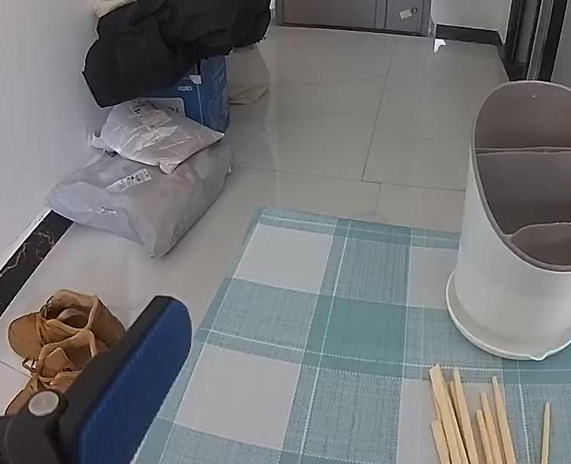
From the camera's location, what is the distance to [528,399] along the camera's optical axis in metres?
0.281

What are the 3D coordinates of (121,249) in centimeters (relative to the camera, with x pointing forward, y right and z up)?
(106.4, -39.8, -4.9)

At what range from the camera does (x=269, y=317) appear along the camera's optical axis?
0.363m

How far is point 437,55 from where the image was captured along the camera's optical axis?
2.018 metres

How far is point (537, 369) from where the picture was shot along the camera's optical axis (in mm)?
298

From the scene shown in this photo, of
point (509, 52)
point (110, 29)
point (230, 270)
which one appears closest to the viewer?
point (230, 270)

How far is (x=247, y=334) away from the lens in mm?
350

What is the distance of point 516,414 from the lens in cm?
27.5

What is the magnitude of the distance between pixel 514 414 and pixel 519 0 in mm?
2111

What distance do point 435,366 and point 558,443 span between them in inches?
4.20

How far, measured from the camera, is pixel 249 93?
1.616 m

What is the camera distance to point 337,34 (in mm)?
2257

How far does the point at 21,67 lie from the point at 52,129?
0.189 m

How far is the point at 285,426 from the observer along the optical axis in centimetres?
29.0

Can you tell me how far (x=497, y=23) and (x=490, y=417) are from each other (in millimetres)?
2386

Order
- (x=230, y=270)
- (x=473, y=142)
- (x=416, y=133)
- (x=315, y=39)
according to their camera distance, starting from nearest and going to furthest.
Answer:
(x=473, y=142) → (x=230, y=270) → (x=416, y=133) → (x=315, y=39)

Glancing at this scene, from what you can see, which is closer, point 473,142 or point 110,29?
point 473,142

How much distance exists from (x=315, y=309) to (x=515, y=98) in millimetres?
221

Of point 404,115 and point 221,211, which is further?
point 404,115

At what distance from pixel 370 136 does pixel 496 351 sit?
1182 millimetres

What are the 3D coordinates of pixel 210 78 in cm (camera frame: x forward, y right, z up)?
(126.1, -22.5, 42.8)

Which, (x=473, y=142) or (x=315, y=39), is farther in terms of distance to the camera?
(x=315, y=39)

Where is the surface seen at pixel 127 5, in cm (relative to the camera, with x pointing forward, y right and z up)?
(99.2, -41.5, 52.9)
